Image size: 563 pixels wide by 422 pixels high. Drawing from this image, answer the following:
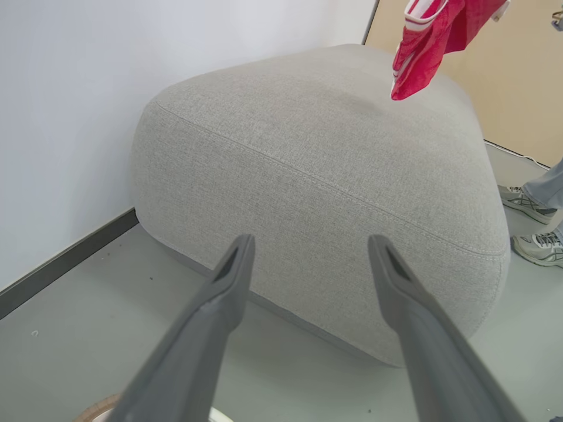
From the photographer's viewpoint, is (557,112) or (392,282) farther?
(557,112)

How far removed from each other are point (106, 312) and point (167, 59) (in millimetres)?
432

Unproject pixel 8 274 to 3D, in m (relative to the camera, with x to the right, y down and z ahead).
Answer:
(-0.399, 0.092, 0.448)

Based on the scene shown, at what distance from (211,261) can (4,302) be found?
316mm

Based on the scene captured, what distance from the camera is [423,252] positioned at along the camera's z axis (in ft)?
0.98

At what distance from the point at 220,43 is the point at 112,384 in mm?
618

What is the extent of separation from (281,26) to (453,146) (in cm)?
58.3

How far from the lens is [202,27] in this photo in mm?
525

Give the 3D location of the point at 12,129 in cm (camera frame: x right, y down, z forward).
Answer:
(-31.9, -9.6, 35.8)

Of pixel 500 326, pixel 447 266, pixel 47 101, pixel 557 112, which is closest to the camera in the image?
pixel 447 266

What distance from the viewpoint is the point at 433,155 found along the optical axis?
0.37m

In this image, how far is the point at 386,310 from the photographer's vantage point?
83 millimetres

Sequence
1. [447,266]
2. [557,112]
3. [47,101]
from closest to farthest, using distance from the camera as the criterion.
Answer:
[447,266]
[47,101]
[557,112]

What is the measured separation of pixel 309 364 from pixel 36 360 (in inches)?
15.48

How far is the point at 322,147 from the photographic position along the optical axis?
0.34 meters

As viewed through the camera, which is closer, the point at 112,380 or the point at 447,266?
the point at 447,266

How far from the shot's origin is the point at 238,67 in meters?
0.48

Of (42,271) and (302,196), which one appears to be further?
(42,271)

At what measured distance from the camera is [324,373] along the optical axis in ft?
1.56

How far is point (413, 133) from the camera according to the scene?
399 mm

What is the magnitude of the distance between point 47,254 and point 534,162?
2093mm

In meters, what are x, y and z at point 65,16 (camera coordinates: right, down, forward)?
(-0.252, -0.227, 0.340)

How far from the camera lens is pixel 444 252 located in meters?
0.29
